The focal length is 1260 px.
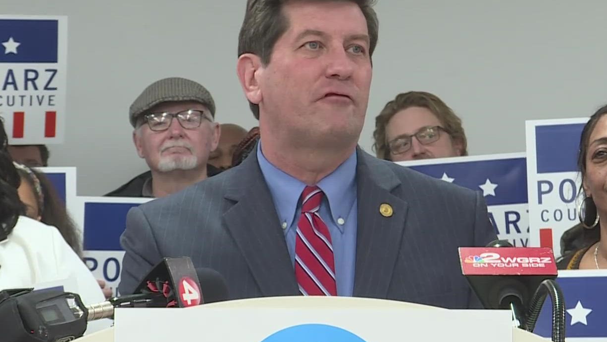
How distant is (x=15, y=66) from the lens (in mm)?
5441

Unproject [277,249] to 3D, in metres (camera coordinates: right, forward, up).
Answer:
(-0.05, 2.42, -0.15)

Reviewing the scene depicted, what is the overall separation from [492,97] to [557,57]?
44cm

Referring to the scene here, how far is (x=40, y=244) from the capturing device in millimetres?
3678

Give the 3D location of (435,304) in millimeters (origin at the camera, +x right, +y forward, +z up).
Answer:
(253, 2400, -256)

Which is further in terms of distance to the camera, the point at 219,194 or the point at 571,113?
the point at 571,113

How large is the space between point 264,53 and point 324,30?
154mm

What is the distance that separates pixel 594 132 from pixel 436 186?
150 cm

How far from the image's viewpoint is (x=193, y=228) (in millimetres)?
2467

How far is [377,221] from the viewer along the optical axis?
2.45m

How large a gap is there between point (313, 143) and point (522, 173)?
2593mm

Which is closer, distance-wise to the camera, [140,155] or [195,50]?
[140,155]

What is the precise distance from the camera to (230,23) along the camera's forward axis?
729 centimetres

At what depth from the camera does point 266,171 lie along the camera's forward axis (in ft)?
8.47

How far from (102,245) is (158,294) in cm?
330

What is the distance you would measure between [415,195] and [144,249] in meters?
0.55

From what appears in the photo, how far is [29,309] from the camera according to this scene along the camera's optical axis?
152 cm

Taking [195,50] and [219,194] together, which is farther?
[195,50]

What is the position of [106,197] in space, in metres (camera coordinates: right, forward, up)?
(-0.79, 5.03, -0.10)

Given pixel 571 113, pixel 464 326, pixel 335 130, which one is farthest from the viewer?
pixel 571 113

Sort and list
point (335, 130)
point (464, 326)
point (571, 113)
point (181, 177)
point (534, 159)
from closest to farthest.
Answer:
point (464, 326) → point (335, 130) → point (534, 159) → point (181, 177) → point (571, 113)

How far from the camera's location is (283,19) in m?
2.49

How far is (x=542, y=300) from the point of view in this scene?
5.58ft
